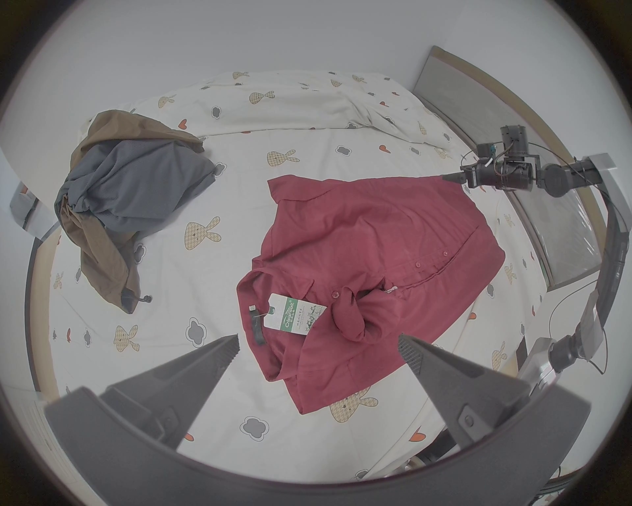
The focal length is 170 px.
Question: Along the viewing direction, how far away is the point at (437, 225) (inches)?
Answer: 14.5

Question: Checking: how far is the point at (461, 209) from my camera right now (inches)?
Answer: 16.0

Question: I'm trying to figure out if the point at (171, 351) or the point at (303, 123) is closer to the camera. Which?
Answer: point at (171, 351)

